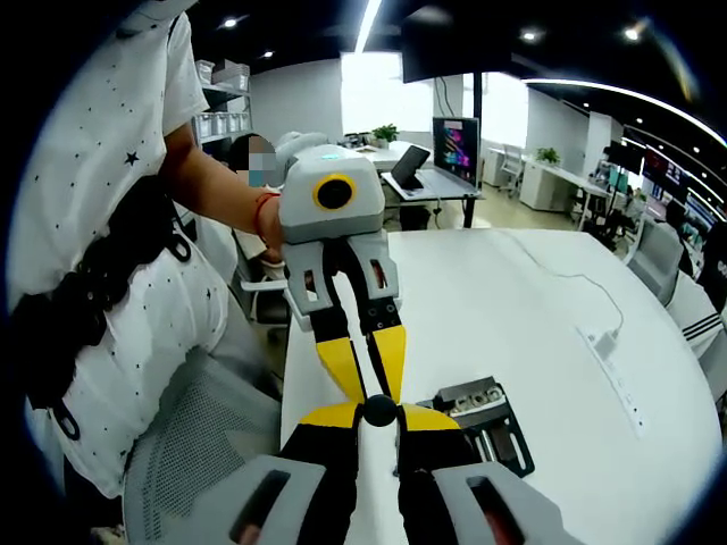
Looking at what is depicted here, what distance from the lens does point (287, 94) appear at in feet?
9.537

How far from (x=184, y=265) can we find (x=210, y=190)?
0.122 meters

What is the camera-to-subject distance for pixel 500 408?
9.42 inches

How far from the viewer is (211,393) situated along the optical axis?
21.6cm

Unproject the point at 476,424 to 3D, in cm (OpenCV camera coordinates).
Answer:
(11.9, 15.8, 22.9)

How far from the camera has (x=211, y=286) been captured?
0.773 feet

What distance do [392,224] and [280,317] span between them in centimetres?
186.9

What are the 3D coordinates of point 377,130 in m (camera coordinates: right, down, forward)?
(0.046, -1.956, 2.538)

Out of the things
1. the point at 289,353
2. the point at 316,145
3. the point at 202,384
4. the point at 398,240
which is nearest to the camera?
the point at 316,145

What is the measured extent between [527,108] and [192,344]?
5507 mm

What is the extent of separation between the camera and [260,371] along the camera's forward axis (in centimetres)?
34.7

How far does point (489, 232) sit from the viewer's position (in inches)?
27.33

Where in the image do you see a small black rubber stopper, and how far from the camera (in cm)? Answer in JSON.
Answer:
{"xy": [379, 411], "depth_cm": 10.7}

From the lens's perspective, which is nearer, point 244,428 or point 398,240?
point 244,428

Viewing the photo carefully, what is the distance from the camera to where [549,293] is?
0.462 m

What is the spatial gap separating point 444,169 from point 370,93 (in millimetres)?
3588

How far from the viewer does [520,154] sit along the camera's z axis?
2907 millimetres

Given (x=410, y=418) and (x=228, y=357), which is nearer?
(x=410, y=418)
